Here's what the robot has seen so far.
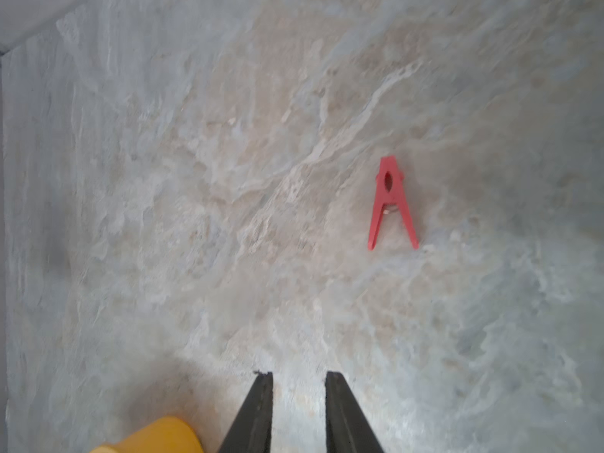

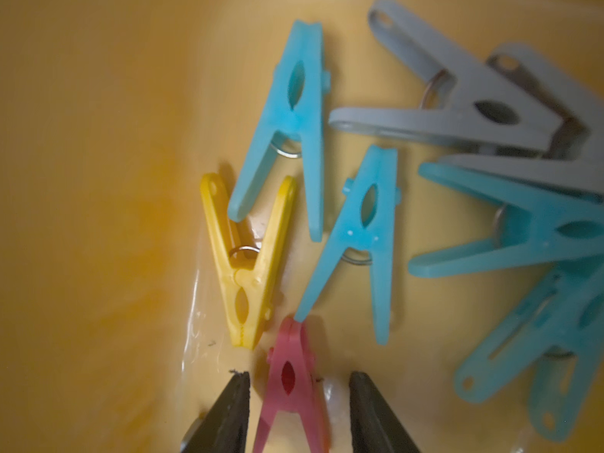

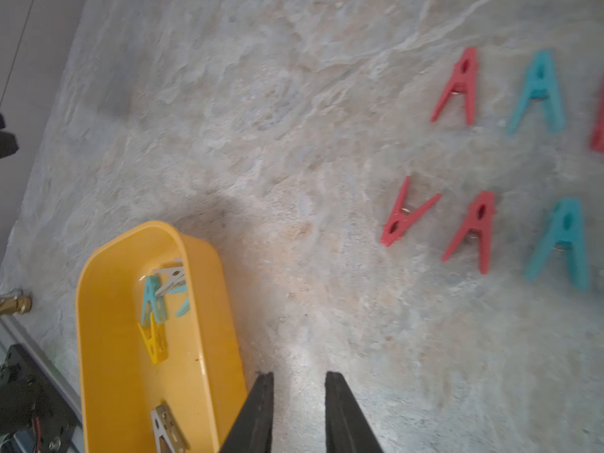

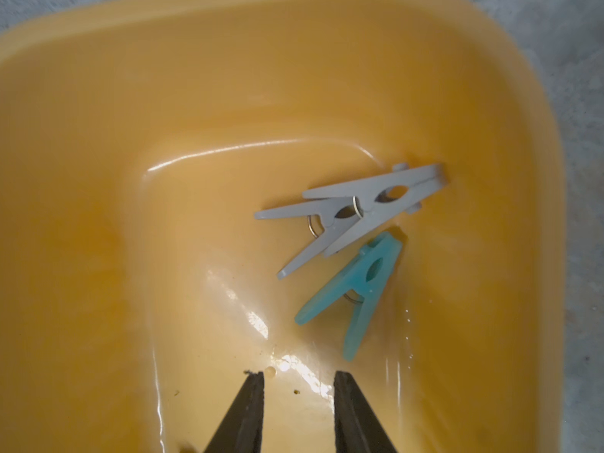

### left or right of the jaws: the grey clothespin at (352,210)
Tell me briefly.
Right, I think.

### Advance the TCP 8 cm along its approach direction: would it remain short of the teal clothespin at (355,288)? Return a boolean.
false

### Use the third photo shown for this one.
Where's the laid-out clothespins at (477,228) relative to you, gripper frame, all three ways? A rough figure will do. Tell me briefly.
Travel 13 cm to the right, 1 cm up and 11 cm forward.

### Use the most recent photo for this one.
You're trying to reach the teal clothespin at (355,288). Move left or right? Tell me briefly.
Looks like right.

